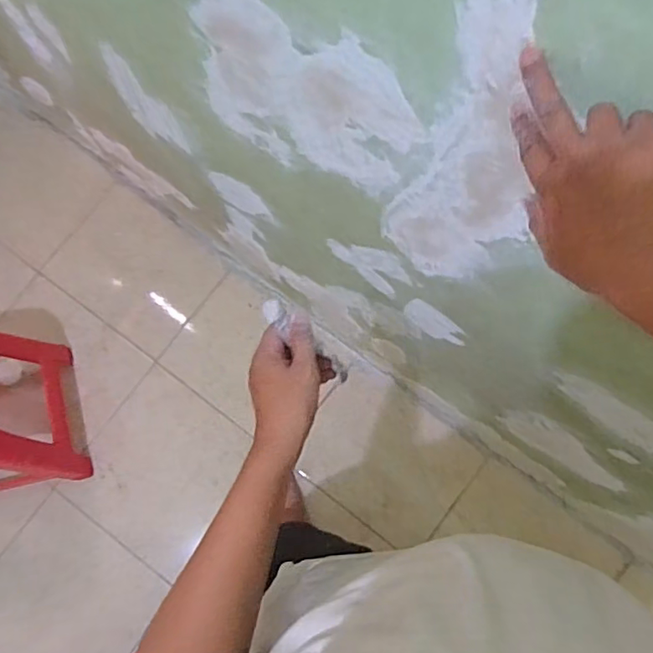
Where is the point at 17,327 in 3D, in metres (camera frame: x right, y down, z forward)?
(-0.833, 0.010, 1.506)

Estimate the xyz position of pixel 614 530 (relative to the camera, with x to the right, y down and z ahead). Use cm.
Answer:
(67.8, 49.0, 134.9)

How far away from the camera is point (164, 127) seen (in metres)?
1.083

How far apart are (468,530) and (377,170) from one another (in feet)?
3.242

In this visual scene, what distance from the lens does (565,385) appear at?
2.835 feet

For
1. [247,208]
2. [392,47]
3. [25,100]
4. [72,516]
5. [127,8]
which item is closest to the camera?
[392,47]

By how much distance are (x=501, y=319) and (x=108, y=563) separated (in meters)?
1.132

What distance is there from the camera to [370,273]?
0.996 m

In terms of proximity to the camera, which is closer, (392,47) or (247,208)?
(392,47)

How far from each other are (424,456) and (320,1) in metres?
1.106

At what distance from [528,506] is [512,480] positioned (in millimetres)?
75

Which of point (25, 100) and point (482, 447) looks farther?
point (25, 100)

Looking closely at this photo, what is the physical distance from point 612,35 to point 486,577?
356 millimetres

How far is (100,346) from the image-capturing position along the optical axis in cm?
137.2

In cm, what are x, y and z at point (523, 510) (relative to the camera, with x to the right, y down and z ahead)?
(48.5, 46.1, 140.0)

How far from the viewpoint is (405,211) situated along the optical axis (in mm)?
743

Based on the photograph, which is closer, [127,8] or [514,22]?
[514,22]

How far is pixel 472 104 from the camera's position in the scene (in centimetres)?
52.7

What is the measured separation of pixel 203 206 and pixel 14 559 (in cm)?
103.2

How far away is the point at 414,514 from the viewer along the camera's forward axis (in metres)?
1.407

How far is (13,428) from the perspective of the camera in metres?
1.509

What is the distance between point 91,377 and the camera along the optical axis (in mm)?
1381

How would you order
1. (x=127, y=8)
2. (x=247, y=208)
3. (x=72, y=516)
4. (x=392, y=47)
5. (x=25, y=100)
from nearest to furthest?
1. (x=392, y=47)
2. (x=127, y=8)
3. (x=247, y=208)
4. (x=72, y=516)
5. (x=25, y=100)
